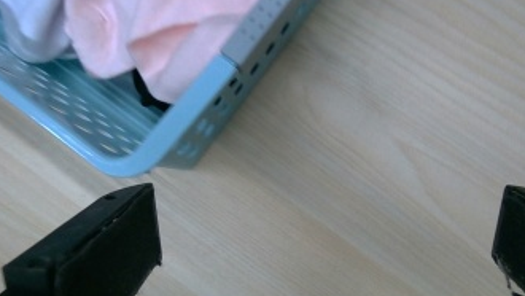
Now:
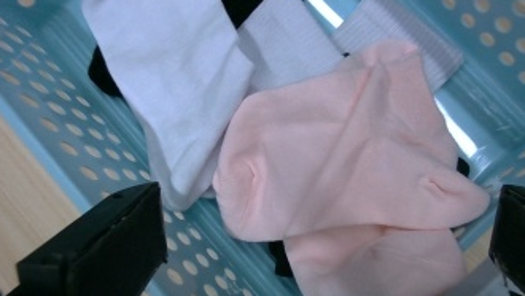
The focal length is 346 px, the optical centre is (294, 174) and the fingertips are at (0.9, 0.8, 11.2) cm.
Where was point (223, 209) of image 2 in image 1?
[79, 51]
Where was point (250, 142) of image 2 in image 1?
out of view
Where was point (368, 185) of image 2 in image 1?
out of view
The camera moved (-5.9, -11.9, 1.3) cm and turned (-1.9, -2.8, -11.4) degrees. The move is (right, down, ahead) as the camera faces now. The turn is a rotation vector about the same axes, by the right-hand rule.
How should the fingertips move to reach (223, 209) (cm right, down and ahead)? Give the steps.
Match in image 1: (79, 51)
Lens distortion: small
Without the rotation = (79, 51) rotated by (1.9, 2.8, 11.4) degrees = (128, 3)
Parallax in y = 3 − 209 = -206 px
Pixels from centre = 3 − 174 = -171 px
Depth = (focal length × move down − pixels from centre × move ahead) ÷ parallax = (346 × (-11.9) − (-171) × 1.3) ÷ (-206) = (-4117.4 − (-222.3)) ÷ (-206) = -3895.1 ÷ (-206) = 18.9 cm
Right of the camera = (x − centre x) × depth ÷ focal length = (223 − 294) × 18.9 ÷ 346 = -3.9 cm
Down from the camera = (y − centre y) × depth ÷ focal length = (209 − 174) × 18.9 ÷ 346 = 1.9 cm
From the fingertips = (right, down, depth) − fingertips = (-3.9, 1.9, 18.9) − (0.9, 0.8, 11.2) = (-4.8, 1.1, 7.7) cm
Would the fingertips close on that exact spot? no
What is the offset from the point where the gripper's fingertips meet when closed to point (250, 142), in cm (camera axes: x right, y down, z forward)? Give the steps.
Match in image 1: out of view, so can't triangulate
Depth ≈ 18.7 cm
Right of the camera = (x − centre x) × depth ÷ focal length = (250 − 294) × 18.7 ÷ 346 = -2.4 cm
Down from the camera = (y − centre y) × depth ÷ focal length = (142 − 174) × 18.7 ÷ 346 = -1.7 cm
From the fingertips = (right, down, depth) − fingertips = (-2.4, -1.7, 18.7) − (0.9, 0.8, 11.2) = (-3.3, -2.5, 7.5) cm
Would the fingertips close on that exact spot? no
